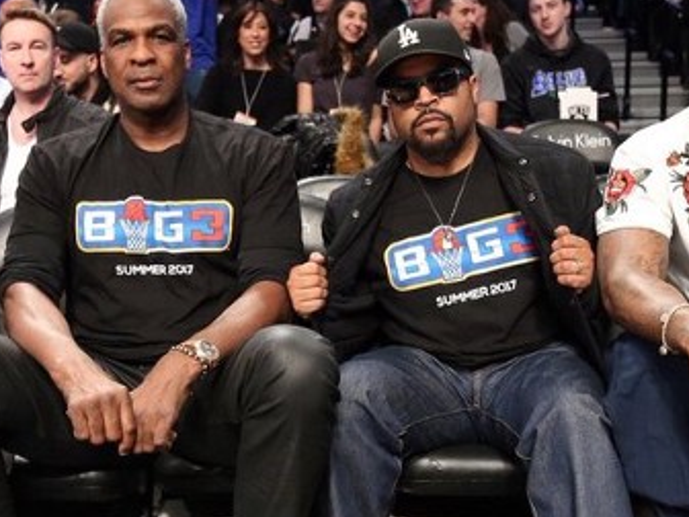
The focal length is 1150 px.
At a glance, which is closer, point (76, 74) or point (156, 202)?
point (156, 202)

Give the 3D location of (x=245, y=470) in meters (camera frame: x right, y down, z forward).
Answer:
(-0.22, 0.47, 2.53)

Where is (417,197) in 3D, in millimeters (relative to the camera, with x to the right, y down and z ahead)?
(188, -156, 2980)

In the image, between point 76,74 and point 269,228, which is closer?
point 269,228

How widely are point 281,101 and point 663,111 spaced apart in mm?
3318

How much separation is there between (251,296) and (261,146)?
0.44 m

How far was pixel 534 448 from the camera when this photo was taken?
2504 millimetres

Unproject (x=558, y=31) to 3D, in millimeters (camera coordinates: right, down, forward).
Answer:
(1102, -1164, 5965)

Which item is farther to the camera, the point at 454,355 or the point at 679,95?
the point at 679,95

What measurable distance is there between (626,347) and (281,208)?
3.08 feet

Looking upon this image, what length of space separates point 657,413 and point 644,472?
0.13m

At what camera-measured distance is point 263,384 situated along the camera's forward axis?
8.22 feet

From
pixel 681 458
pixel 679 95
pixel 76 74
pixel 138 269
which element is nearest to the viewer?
pixel 681 458

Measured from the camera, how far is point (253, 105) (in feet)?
19.4

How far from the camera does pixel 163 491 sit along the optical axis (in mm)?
2895

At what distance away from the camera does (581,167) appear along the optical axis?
9.69 feet

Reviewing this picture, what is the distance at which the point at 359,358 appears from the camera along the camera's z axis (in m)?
2.82

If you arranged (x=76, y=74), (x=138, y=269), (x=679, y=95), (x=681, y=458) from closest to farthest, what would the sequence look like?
1. (x=681, y=458)
2. (x=138, y=269)
3. (x=76, y=74)
4. (x=679, y=95)

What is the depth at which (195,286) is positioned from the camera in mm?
2854

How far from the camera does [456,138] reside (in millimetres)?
2905

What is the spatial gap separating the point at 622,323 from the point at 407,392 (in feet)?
1.77

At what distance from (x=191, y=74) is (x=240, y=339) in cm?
406

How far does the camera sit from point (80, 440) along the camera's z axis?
8.67 feet
